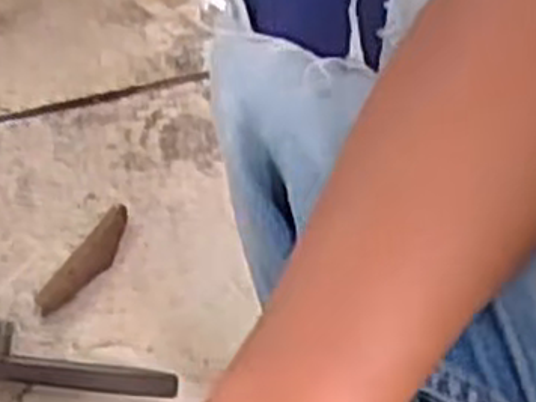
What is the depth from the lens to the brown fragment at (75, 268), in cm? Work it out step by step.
Edges: (128, 212), (39, 316)
Actual span parallel to the image plane ≈ 10.8 cm
Span in pixels = √((128 - 39)² + (316 - 212)²) = 137 px
Focal length ≈ 1060 px
Depth = focal length · actual span / span in pixels = 1060 · 10.8 / 137 = 83.6 cm
